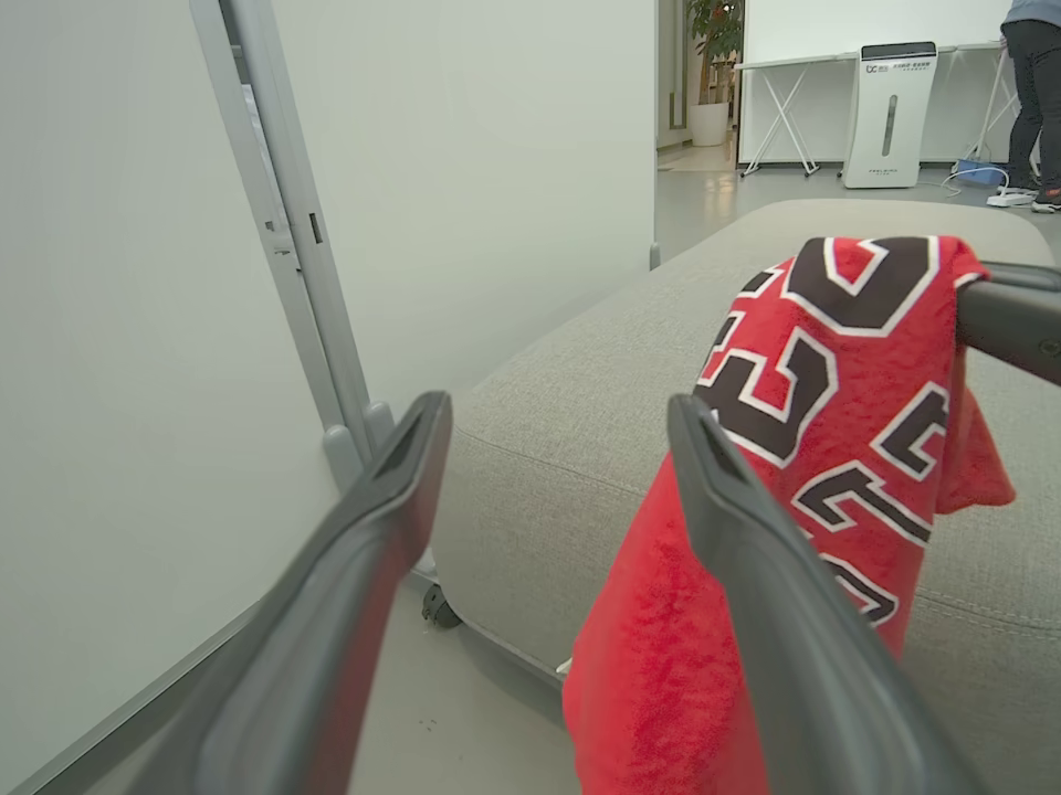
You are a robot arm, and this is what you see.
Q1. I'm trying to tell which is farther from the camera, the white appliance at 893,64 or the red cloth at 834,368.
A1. The white appliance, by depth.

Q2. How big is the white appliance at 893,64 along its longest side (m)?
A2. I make the white appliance at 893,64 about 0.73 m.

Q3. Find the true width of the white appliance at 893,64. Measure in m.
A3. Best guess: 0.37 m.

Q4. Length of the straight line joining the red cloth at 834,368 and the white appliance at 893,64 (m)?
A4. Straight line: 3.55 m.

